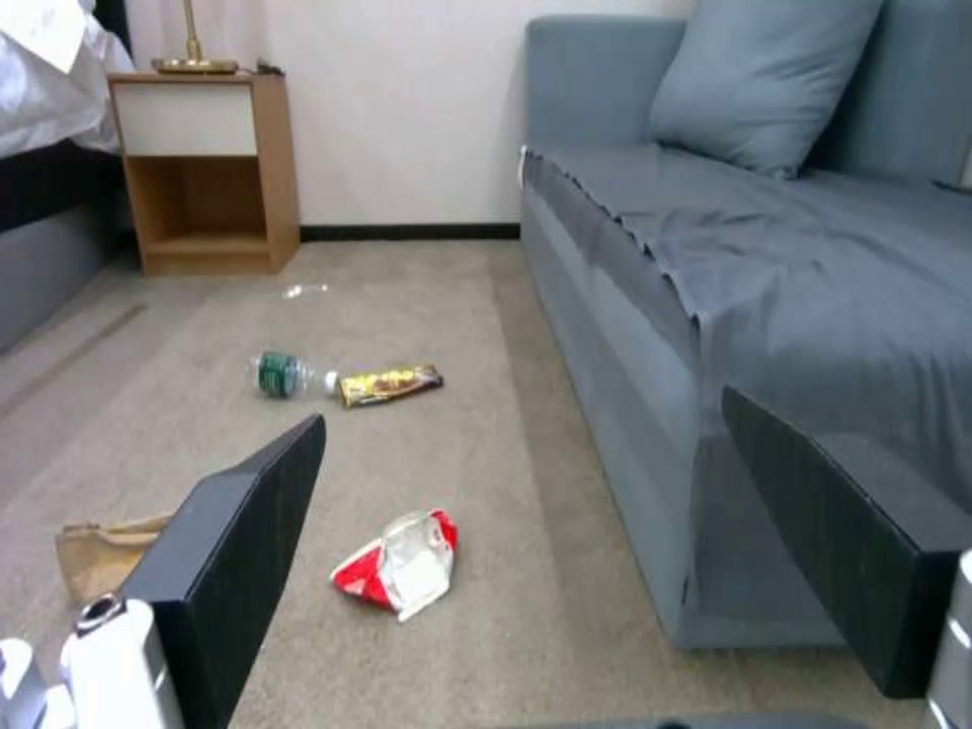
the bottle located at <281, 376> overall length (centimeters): 18
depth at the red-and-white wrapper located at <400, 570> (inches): 24
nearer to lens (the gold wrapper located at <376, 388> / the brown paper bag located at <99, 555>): brown paper bag
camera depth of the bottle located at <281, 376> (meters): 0.96
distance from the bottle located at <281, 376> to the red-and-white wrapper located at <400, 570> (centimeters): 49
